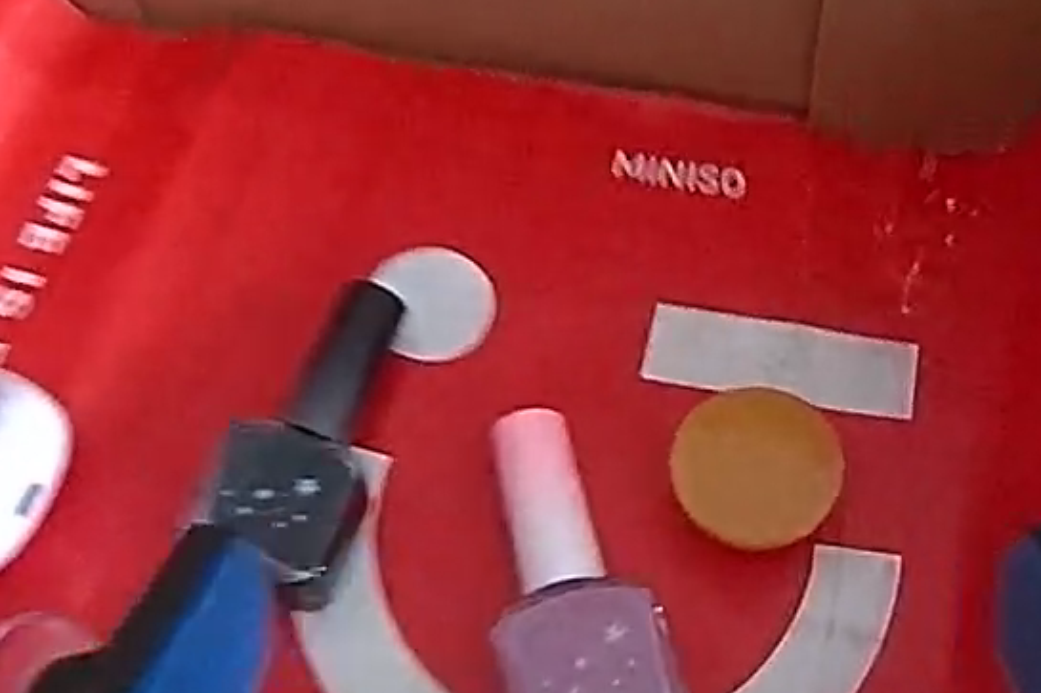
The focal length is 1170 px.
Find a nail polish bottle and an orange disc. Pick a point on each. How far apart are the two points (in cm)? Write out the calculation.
Nail polish bottle: at (589, 671), depth ≈ 21.6 cm
Orange disc: at (759, 462), depth ≈ 24.8 cm
Difference across the image ≈ 5.0 cm
Depth difference = 24.8 − 21.6 = 3.2 cm
Total distance = √(difference across the image² + depth difference²) = √(5.0² + 3.2²) = 5.9 cm
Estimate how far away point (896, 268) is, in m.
0.293
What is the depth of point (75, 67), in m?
0.340
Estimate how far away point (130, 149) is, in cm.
32.0
